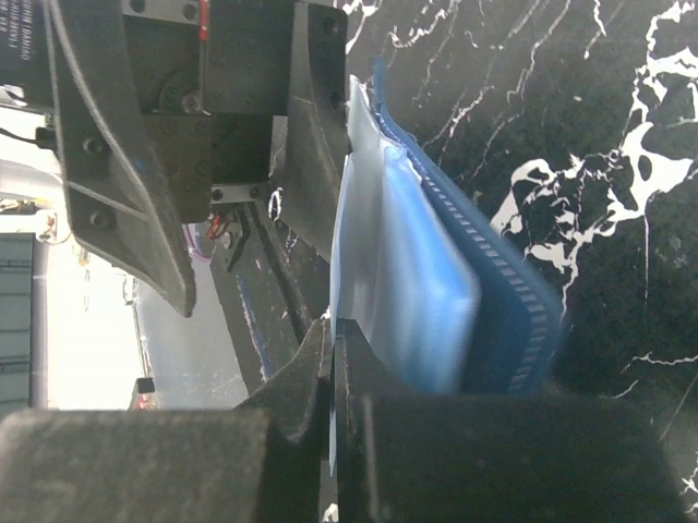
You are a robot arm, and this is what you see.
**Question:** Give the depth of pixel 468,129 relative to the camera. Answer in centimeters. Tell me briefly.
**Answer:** From where the picture was taken, pixel 468,129 is about 25.1 centimeters away.

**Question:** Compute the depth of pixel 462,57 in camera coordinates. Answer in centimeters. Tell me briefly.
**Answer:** From the viewpoint of this photo, pixel 462,57 is 25.5 centimeters away.

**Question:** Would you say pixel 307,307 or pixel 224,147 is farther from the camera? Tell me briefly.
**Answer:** Comparing pixel 224,147 and pixel 307,307, the more distant object is pixel 307,307.

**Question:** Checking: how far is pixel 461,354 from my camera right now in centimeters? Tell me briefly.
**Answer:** The estimated depth of pixel 461,354 from the camera is 10.4 centimeters.

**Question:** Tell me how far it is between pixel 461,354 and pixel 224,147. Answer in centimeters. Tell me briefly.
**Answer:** The distance of pixel 461,354 from pixel 224,147 is about 16.6 centimeters.

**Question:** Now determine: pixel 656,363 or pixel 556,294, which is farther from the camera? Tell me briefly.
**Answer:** Of pixel 656,363 and pixel 556,294, the one farther from the camera is pixel 556,294.

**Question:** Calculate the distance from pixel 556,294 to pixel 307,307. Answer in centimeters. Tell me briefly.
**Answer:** The vector from pixel 556,294 to pixel 307,307 has a length of 22.5 centimeters.

